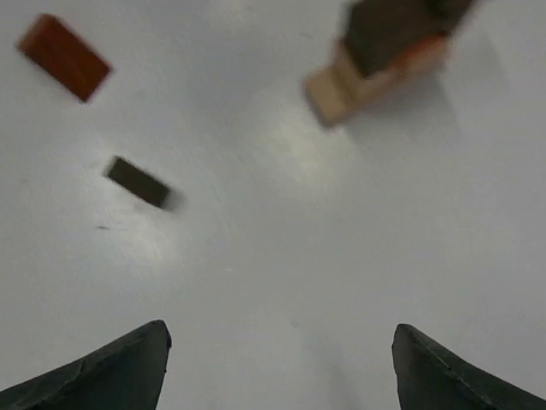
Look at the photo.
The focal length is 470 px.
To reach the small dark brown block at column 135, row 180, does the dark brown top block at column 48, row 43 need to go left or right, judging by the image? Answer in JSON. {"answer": "right"}
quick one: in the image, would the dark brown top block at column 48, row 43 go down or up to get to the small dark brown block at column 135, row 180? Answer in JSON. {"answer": "down"}
